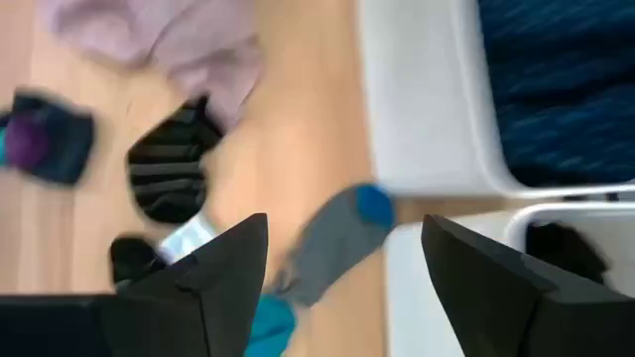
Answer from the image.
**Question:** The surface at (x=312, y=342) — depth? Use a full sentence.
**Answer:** Along the camera's viewing axis, the surface at (x=312, y=342) is 36.3 cm out.

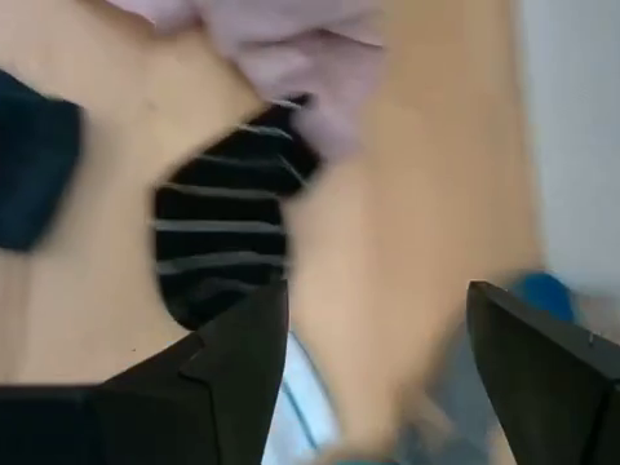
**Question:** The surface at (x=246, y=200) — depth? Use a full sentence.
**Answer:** Along the camera's viewing axis, the surface at (x=246, y=200) is 24.5 cm out.

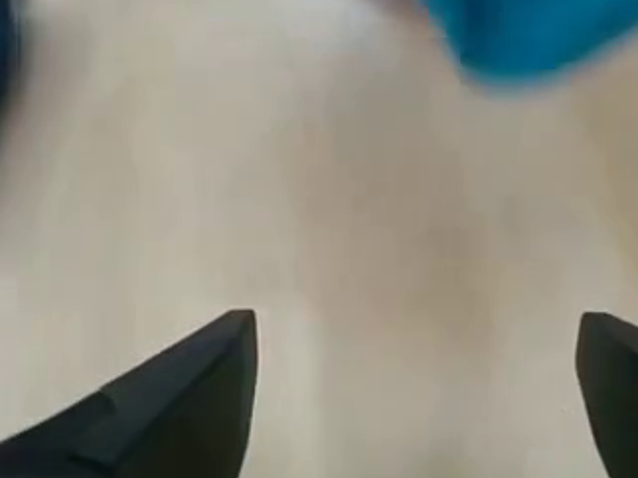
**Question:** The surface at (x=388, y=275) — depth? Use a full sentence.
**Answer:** Along the camera's viewing axis, the surface at (x=388, y=275) is 17.4 cm out.

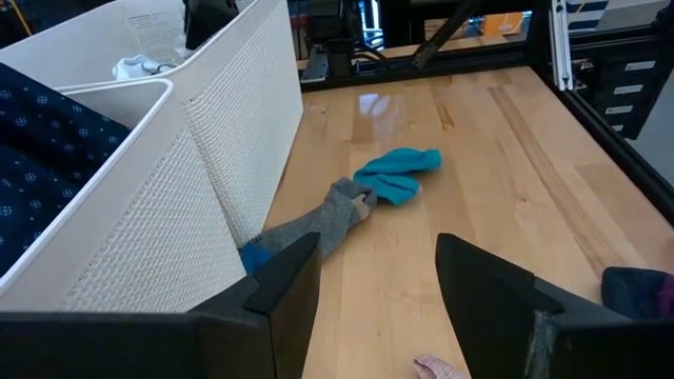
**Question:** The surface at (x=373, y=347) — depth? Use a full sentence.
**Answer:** Along the camera's viewing axis, the surface at (x=373, y=347) is 30.1 cm out.

